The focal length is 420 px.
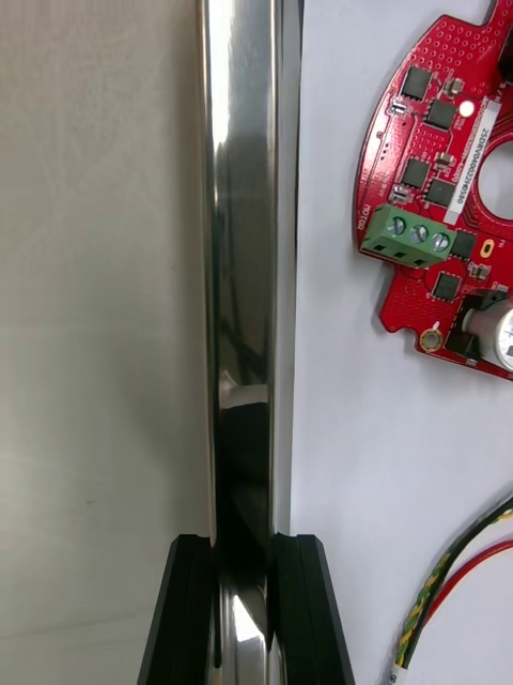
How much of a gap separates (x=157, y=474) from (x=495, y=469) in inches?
4.39

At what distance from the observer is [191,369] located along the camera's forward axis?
11.8 cm

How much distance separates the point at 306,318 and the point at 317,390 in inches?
0.92

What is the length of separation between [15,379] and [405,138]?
4.85 inches

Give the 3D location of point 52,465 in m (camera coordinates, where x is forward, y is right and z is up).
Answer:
(0.120, -0.055, -0.035)

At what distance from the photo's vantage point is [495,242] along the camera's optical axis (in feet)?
0.382

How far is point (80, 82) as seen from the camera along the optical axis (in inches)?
3.81

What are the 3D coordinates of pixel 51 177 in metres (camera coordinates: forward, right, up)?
(0.101, -0.047, 0.040)

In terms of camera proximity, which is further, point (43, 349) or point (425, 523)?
point (425, 523)

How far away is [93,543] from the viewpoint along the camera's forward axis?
0.128 metres

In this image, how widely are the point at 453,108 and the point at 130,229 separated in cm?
8.9

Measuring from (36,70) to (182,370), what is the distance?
0.079 metres

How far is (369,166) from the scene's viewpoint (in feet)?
0.375

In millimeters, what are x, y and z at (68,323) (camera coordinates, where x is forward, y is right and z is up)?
(110, -47, 5)

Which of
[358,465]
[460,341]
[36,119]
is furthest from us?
[358,465]

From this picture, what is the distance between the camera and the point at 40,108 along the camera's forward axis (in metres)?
0.097

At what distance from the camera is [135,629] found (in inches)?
5.44

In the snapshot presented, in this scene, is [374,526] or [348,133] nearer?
[348,133]

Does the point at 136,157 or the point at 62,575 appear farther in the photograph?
the point at 62,575

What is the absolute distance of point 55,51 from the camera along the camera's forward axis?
0.311 ft

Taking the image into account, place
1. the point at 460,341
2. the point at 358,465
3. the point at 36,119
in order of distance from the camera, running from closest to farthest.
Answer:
the point at 36,119
the point at 460,341
the point at 358,465

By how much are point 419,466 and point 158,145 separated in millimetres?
127

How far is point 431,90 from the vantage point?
10.9 cm
